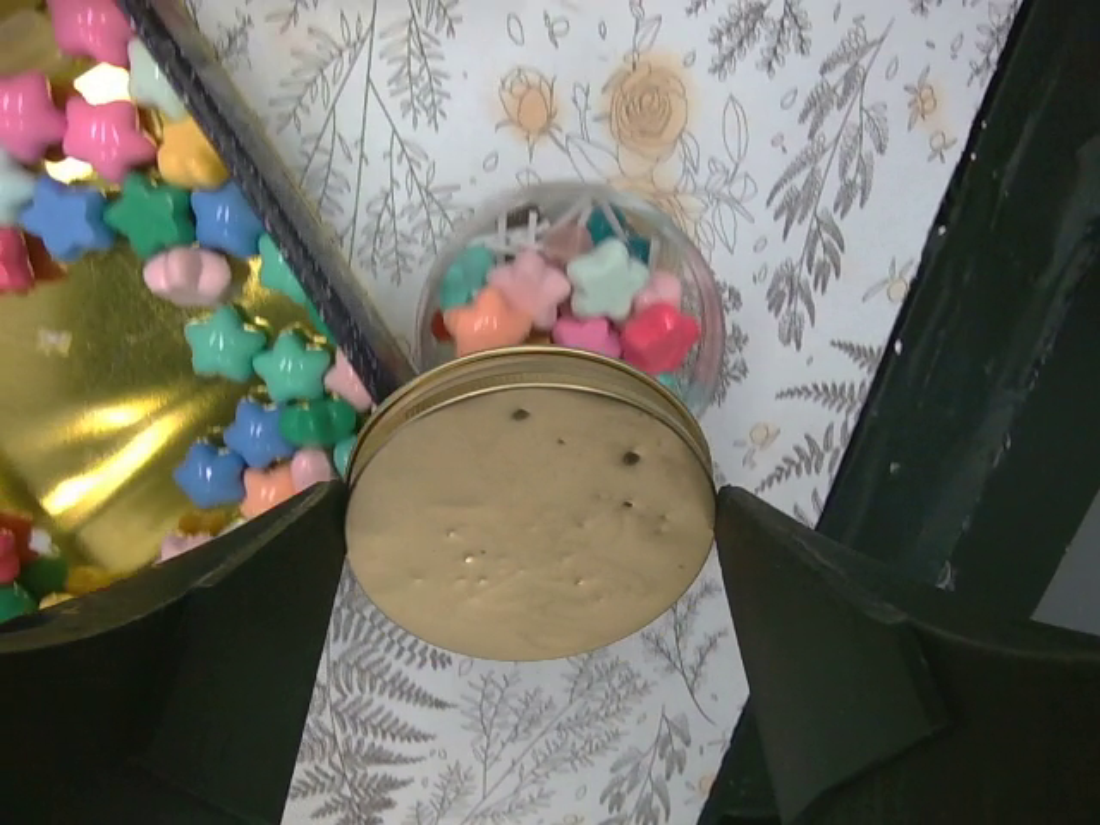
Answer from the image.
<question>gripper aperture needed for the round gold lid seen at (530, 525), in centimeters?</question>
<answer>I'd say 7.8 cm.</answer>
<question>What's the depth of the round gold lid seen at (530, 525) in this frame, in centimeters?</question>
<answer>14.6 cm.</answer>
